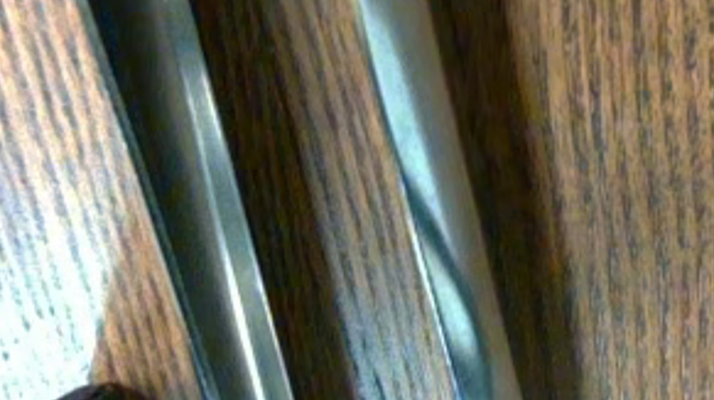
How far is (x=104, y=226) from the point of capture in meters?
0.093

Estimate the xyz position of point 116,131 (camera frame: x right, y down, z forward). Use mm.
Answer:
(-24, -7, 88)

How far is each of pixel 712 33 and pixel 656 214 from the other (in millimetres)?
20

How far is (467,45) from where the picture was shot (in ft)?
0.251

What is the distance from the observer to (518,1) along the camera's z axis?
0.073 m

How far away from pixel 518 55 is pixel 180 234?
1.54 inches

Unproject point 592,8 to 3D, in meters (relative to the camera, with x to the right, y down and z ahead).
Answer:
(0.022, -0.018, 0.073)

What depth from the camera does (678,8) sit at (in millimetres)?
71

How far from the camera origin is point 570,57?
75 millimetres

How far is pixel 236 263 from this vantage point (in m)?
0.090

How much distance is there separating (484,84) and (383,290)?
2.7 centimetres

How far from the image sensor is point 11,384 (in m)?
0.106

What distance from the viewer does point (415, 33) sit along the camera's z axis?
2.75 inches

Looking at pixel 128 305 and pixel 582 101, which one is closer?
pixel 582 101

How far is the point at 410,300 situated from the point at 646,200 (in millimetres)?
28

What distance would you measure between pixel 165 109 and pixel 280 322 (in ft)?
0.092

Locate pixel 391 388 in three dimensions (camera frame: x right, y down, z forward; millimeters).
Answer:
(5, 22, 97)

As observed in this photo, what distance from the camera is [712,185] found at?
0.078 m
